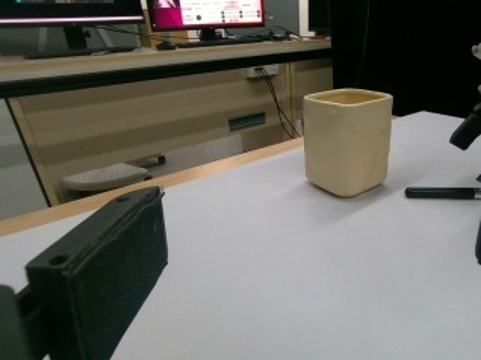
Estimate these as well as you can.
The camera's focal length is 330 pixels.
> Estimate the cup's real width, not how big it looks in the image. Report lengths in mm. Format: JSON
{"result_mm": 97}
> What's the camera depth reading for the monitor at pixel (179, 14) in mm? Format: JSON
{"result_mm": 1667}
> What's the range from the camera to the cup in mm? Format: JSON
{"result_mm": 333}
